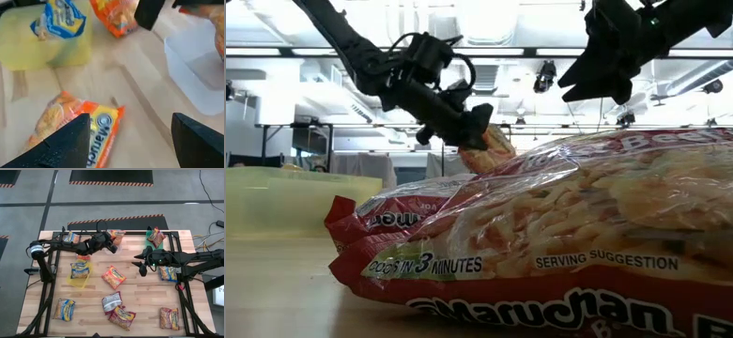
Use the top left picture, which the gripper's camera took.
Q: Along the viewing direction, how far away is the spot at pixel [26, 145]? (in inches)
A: ~11.6 inches
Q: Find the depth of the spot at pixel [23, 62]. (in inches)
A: ~16.5 inches
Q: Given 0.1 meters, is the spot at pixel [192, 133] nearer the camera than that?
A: Yes
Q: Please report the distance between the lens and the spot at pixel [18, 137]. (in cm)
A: ~33.5 centimeters
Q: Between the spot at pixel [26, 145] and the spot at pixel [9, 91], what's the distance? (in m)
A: ~0.147 meters
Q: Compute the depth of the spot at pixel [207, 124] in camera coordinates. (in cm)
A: ~30.2 centimeters
